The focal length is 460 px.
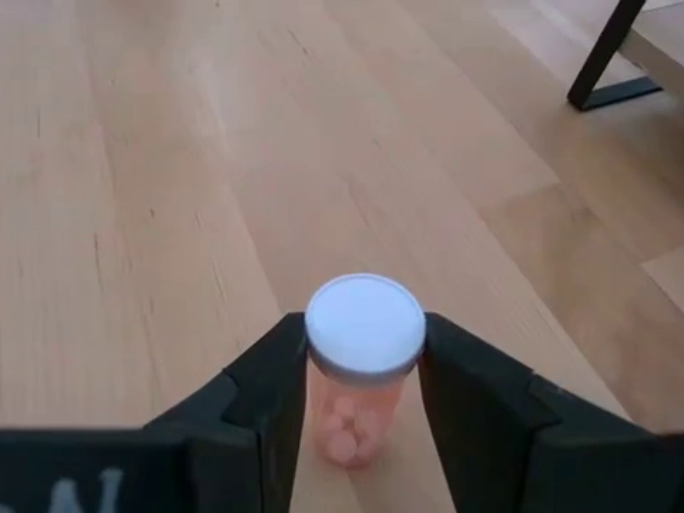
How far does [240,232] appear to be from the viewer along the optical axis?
192 mm

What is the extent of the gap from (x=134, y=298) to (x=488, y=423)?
142 millimetres

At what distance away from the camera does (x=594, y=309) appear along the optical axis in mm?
179

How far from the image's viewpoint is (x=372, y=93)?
0.244 m

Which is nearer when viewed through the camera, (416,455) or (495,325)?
(416,455)

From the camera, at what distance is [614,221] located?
20.3cm

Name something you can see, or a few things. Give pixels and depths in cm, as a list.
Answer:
- pink bottle (359, 372): 9.4 cm

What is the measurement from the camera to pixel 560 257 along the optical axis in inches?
7.54

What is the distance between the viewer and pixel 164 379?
0.513ft

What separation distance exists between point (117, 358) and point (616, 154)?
0.779 feet

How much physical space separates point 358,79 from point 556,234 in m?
0.131

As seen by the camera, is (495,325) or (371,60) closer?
(495,325)

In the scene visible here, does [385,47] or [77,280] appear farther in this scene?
[385,47]

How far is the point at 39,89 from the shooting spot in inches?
9.31

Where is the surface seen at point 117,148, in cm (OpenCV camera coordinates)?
(-10.8, -5.2, 21.5)

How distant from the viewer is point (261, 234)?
192 mm

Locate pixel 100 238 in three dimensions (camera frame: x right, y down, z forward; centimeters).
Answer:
(-10.1, -0.7, 18.7)

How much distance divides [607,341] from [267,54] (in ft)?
0.725
